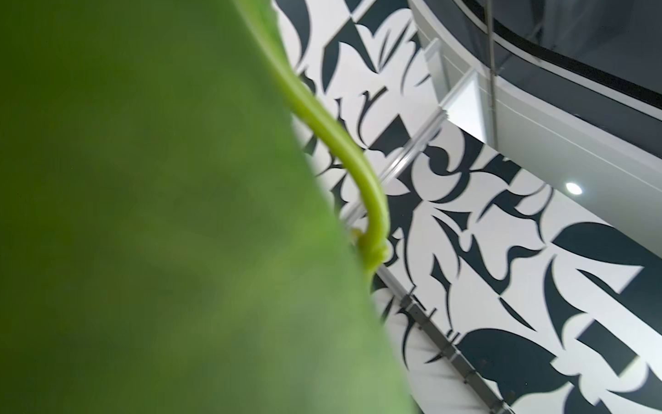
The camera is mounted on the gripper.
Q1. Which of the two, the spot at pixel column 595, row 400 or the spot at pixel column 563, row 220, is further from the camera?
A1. spot at pixel column 563, row 220

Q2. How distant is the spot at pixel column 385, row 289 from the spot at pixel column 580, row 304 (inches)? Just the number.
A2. 19.2

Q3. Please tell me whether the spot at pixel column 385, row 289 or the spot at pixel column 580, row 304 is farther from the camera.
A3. spot at pixel column 385, row 289

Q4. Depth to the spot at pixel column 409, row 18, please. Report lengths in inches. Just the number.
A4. 27.8

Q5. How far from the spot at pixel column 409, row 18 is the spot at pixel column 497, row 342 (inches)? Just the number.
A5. 30.2

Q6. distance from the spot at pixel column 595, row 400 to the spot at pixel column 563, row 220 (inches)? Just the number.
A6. 14.9

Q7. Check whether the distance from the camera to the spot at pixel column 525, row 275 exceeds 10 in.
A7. yes

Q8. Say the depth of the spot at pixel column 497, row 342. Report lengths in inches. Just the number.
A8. 28.8

